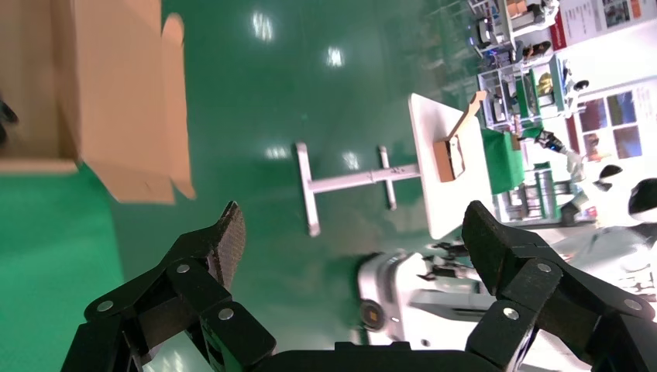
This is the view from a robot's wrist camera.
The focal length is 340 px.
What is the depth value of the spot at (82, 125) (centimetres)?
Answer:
approx. 36.2 cm
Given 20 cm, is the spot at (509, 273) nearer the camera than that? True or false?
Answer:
true
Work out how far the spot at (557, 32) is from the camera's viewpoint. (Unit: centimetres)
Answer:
approx. 433.8 cm
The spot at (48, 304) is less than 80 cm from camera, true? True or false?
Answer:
true
